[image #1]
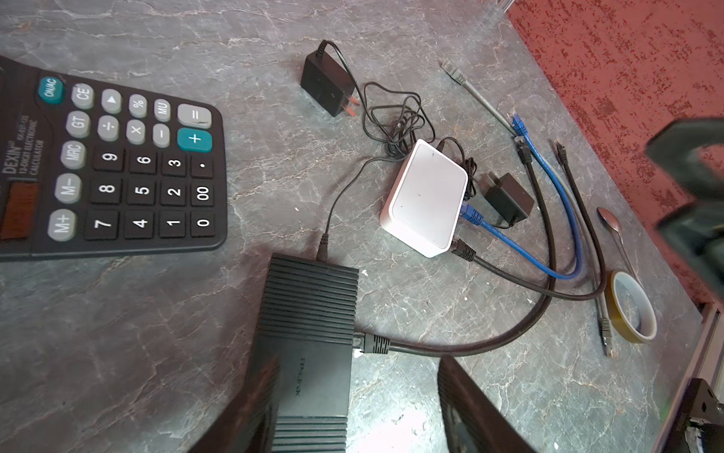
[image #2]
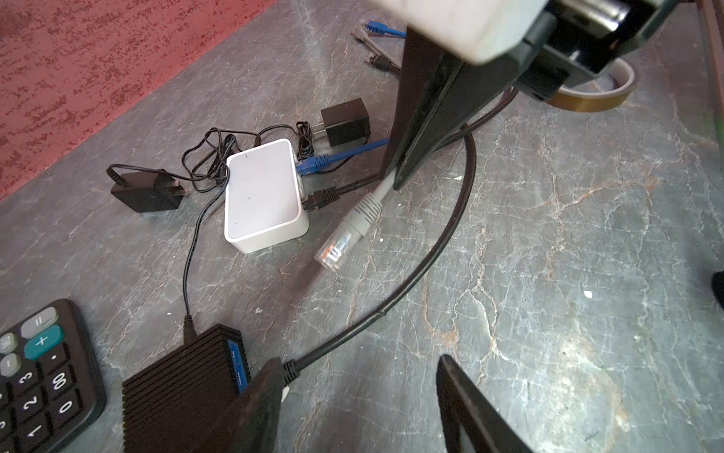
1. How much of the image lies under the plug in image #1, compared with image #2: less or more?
More
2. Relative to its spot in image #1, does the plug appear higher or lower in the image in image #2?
Lower
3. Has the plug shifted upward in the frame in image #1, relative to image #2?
Yes
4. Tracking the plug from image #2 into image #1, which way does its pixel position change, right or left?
Right
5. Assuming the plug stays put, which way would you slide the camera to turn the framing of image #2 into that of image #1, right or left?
Left
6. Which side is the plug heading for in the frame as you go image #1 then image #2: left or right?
Left
